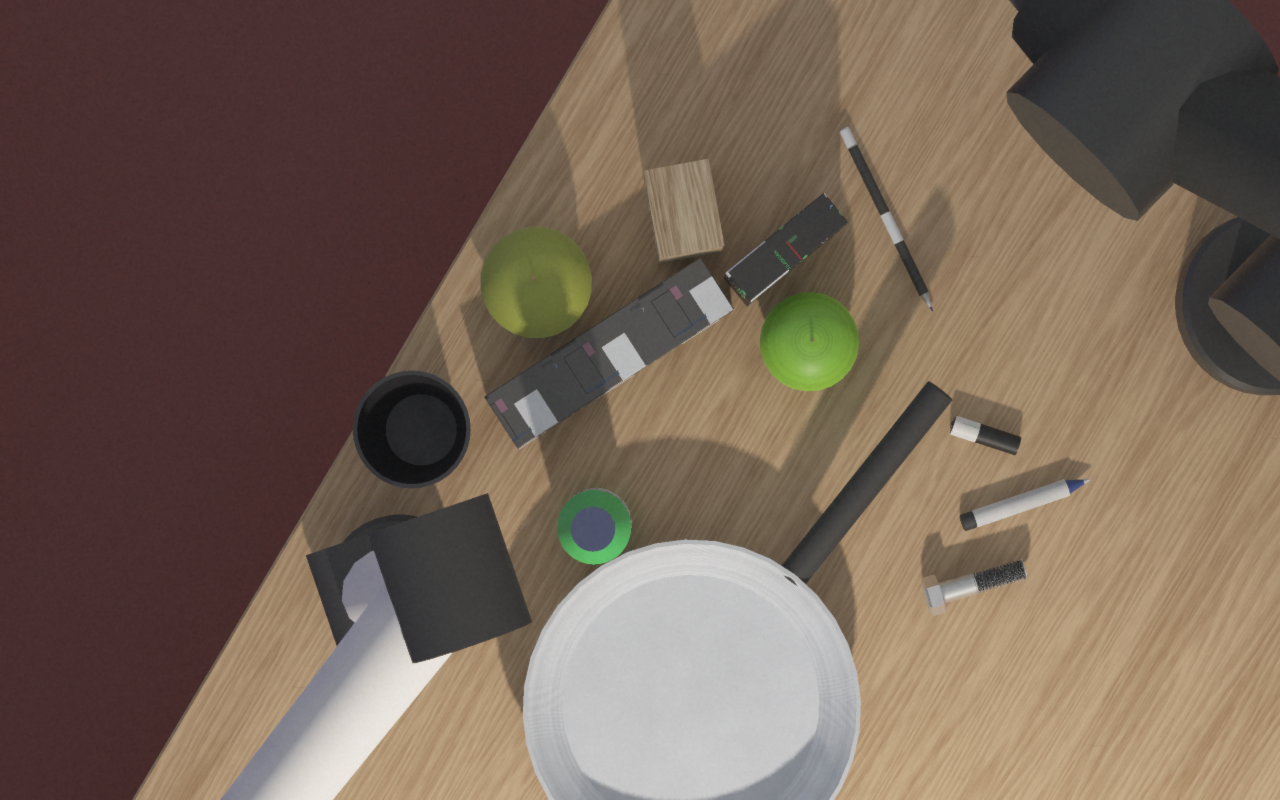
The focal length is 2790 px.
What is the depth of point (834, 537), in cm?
197.4
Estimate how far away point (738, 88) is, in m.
2.03
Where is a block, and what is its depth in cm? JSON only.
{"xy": [683, 210], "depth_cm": 196.7}
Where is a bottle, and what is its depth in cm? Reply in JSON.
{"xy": [594, 526], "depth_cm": 187.4}
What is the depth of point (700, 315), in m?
1.99
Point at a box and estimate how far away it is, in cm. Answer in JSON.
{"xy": [785, 249], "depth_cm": 195.5}
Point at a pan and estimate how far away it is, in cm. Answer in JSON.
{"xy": [707, 664], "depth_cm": 201.9}
